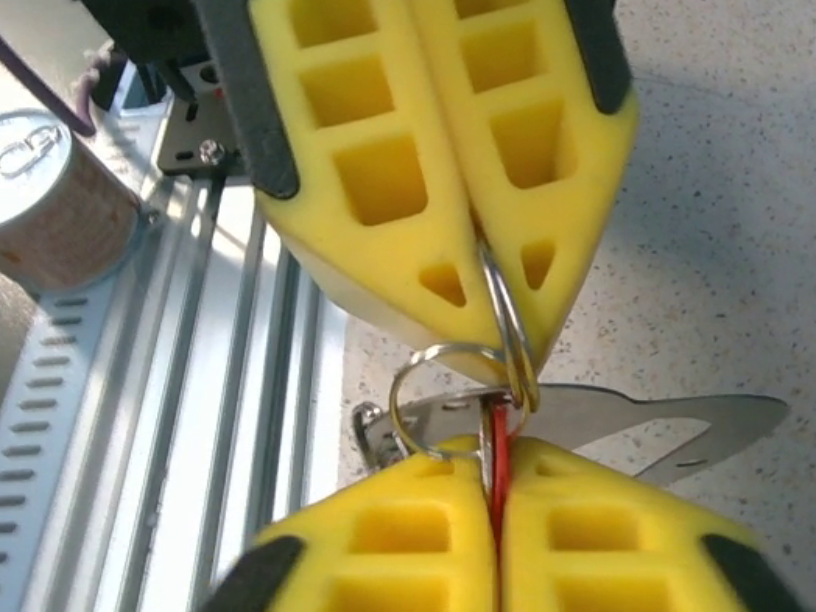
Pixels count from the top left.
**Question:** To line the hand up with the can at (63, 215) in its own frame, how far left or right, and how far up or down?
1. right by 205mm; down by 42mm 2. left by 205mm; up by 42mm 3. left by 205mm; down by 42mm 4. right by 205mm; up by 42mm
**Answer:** 3

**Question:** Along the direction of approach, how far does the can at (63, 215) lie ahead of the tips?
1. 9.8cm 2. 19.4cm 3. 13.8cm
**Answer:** 2

